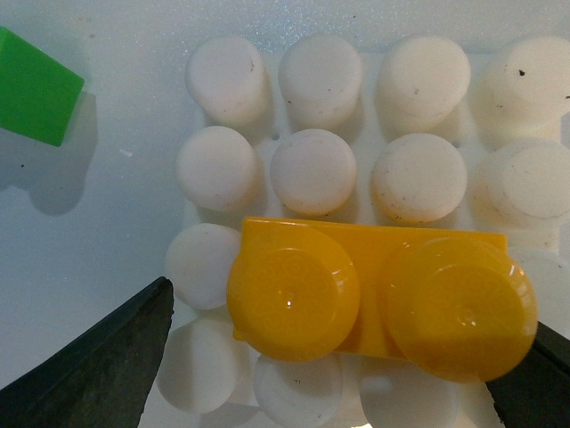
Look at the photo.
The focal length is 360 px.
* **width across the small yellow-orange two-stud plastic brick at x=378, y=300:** 2.9 cm
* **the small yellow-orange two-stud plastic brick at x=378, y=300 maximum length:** 5.8 cm
